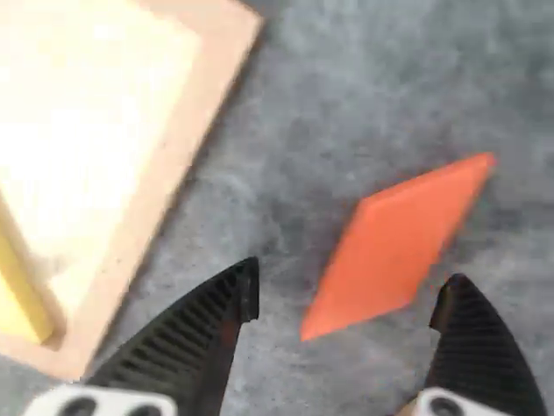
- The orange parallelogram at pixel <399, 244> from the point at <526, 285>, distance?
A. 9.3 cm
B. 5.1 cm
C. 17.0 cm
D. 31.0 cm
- B. 5.1 cm
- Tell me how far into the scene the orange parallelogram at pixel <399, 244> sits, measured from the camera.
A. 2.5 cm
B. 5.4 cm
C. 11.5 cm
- C. 11.5 cm
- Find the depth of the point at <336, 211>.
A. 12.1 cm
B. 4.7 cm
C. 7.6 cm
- A. 12.1 cm
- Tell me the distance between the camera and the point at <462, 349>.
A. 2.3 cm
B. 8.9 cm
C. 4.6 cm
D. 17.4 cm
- B. 8.9 cm
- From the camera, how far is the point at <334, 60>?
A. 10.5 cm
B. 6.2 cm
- A. 10.5 cm
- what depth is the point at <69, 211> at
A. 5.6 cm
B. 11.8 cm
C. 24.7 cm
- B. 11.8 cm
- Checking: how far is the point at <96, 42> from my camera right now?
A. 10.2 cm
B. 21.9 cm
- A. 10.2 cm
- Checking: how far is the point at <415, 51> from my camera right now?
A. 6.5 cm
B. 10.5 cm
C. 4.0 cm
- B. 10.5 cm
